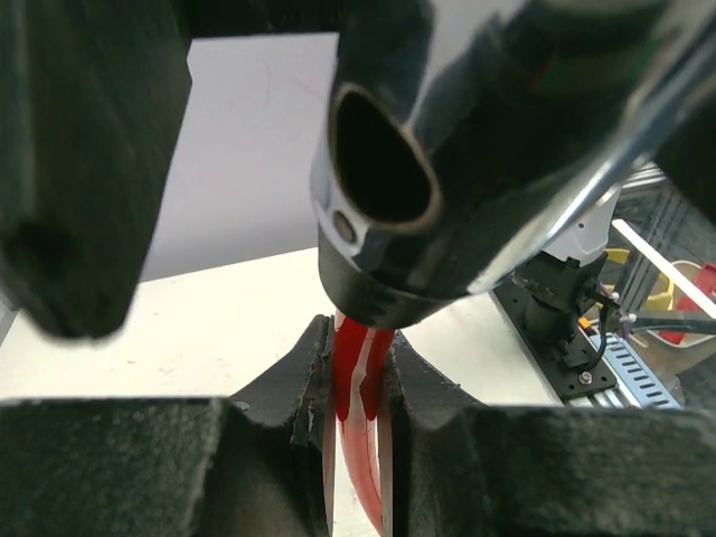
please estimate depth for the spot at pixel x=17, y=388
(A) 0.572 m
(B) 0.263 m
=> (A)
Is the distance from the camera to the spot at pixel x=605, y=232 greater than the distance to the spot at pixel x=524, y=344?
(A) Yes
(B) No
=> (B)
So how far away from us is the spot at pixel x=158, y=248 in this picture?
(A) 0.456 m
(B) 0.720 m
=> (B)
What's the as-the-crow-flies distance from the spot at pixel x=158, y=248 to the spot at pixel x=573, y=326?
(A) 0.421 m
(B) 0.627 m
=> (B)
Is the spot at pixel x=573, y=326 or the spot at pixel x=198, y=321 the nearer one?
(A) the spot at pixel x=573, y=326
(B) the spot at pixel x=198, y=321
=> (A)
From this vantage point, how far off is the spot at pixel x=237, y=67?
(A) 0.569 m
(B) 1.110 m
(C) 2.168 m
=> (A)
